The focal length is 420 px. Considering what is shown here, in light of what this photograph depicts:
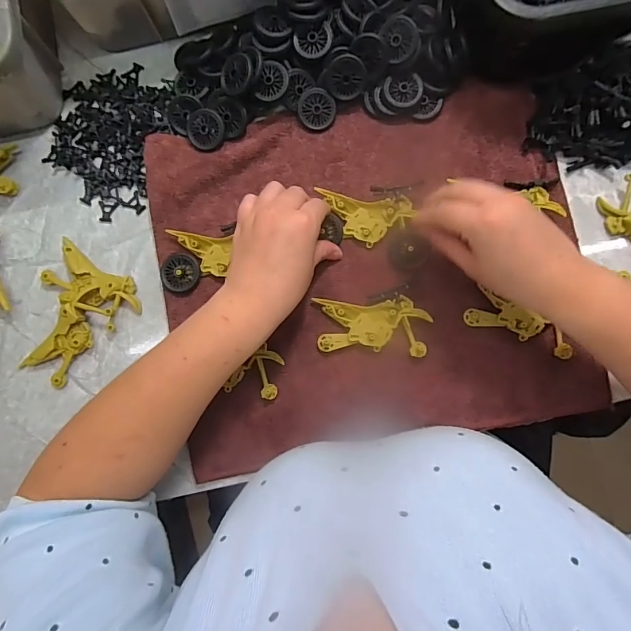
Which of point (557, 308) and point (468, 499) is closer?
point (468, 499)

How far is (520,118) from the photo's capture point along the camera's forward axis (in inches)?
15.84

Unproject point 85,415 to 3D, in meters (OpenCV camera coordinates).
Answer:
(-0.172, 0.075, 0.312)

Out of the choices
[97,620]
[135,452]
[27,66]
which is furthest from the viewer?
[27,66]

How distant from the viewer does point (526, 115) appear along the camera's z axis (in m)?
0.401

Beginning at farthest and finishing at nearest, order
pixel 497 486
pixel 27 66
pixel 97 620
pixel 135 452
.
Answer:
1. pixel 27 66
2. pixel 135 452
3. pixel 497 486
4. pixel 97 620

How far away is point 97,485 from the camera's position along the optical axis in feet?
0.962

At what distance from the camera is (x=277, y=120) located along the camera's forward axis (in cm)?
41.4

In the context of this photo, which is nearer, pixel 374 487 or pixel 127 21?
pixel 374 487

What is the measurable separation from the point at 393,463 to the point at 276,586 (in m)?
0.113

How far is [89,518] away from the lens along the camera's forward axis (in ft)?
0.926

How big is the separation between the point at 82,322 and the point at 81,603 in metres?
0.241

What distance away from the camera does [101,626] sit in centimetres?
23.1

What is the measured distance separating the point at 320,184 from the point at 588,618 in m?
0.365

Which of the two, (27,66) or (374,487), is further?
(27,66)

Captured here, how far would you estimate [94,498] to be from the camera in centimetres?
30.0

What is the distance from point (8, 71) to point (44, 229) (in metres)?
0.140

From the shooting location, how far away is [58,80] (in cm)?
42.6

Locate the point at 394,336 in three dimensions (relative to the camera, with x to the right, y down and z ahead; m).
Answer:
(0.073, 0.019, 0.383)

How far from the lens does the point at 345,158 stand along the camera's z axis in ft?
1.341

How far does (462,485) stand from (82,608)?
0.783 ft

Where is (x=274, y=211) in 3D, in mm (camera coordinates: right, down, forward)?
(-32, -81, 324)

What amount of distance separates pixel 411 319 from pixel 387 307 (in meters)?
0.024
